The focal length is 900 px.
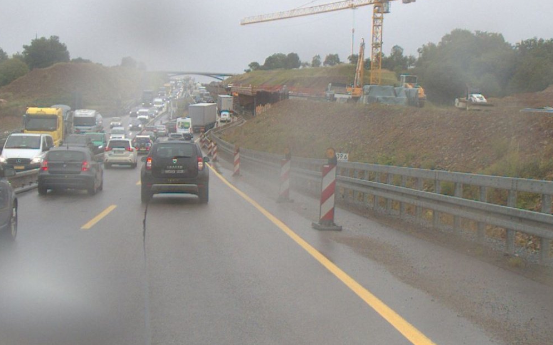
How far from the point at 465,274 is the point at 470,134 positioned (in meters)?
30.4

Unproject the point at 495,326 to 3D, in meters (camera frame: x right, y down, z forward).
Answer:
(1.91, 1.28, 8.07)

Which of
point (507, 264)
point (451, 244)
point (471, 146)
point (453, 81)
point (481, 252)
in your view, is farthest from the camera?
point (471, 146)

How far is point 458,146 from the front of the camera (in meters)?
39.8

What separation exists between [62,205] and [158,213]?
4326 mm

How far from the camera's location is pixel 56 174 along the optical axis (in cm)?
2557

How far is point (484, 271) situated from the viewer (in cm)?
1171

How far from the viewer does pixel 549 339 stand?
7708mm

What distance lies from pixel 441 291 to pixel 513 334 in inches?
90.8

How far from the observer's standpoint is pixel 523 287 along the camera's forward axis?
416 inches

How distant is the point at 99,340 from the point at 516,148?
2526 cm

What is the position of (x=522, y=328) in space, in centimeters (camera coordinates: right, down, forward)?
(215, 129, 810)

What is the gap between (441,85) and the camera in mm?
17109

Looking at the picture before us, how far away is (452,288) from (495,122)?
30.9 meters

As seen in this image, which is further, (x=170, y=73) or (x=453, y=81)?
(x=170, y=73)

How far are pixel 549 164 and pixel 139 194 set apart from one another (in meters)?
13.8

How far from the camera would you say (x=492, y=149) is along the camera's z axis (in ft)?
118

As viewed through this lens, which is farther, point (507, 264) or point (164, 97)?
point (164, 97)

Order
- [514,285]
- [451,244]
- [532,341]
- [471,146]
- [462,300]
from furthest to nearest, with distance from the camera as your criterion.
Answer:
[471,146]
[451,244]
[514,285]
[462,300]
[532,341]

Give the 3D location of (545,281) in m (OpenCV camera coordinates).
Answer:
(3.23, 1.25, 11.16)

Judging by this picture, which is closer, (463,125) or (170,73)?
(170,73)

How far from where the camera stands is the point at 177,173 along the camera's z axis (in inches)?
900

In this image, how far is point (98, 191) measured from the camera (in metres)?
26.4
